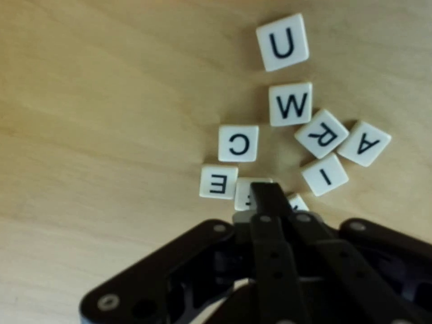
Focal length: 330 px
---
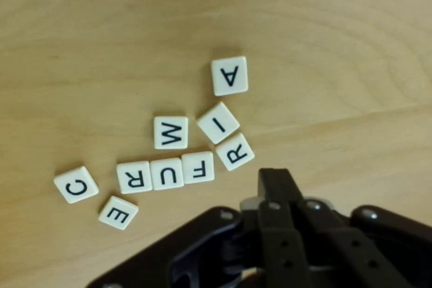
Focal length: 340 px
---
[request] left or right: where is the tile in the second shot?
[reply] left
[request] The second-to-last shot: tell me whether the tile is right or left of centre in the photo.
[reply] right
